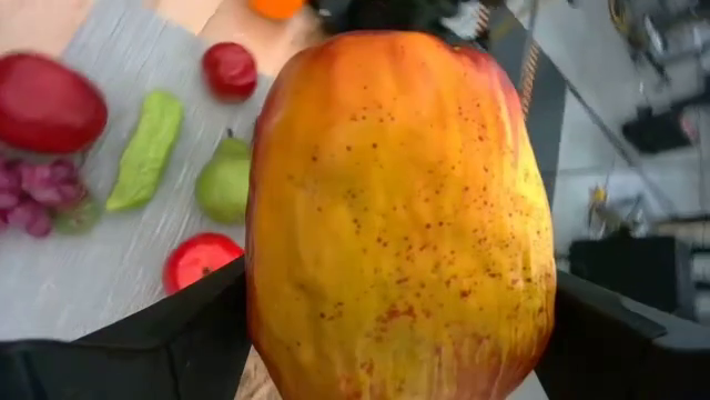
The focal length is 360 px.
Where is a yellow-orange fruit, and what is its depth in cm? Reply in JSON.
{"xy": [399, 211], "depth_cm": 6.7}
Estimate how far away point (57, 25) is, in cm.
34.1
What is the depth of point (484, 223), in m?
0.069
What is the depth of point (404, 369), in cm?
6.9
